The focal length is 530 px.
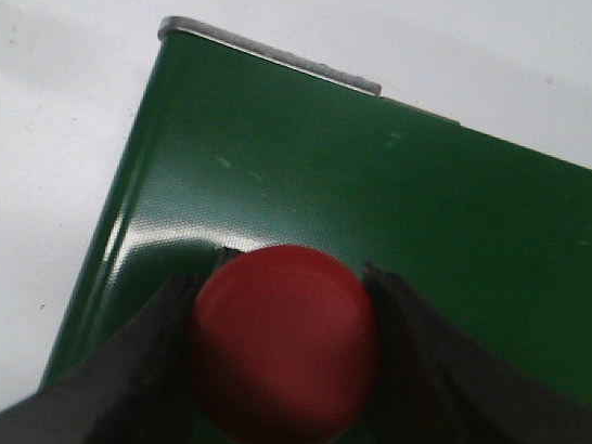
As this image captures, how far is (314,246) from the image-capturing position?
0.181 m

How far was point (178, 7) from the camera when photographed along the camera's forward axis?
249mm

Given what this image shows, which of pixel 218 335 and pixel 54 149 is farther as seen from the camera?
pixel 54 149

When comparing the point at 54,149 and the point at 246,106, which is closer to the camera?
the point at 246,106

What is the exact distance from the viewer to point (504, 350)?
191mm

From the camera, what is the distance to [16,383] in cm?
22.1

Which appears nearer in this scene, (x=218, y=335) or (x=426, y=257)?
(x=218, y=335)

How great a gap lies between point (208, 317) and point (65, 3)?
0.198m

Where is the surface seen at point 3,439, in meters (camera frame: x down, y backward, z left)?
(0.025, -0.062, 0.034)

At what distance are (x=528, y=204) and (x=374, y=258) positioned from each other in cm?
6.2

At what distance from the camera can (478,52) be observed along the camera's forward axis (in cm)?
28.0

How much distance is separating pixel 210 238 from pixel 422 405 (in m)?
0.102

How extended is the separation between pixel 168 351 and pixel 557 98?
26.8 cm

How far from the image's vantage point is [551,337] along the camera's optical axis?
19.5 centimetres

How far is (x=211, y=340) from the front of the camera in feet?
0.351

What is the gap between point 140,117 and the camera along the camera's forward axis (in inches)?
6.95

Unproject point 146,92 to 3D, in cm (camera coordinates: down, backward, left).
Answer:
(-4.4, -17.9, 5.1)

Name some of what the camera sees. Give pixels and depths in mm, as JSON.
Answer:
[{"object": "green belt", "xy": [365, 201], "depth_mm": 186}, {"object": "red button", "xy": [284, 343], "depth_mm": 106}]
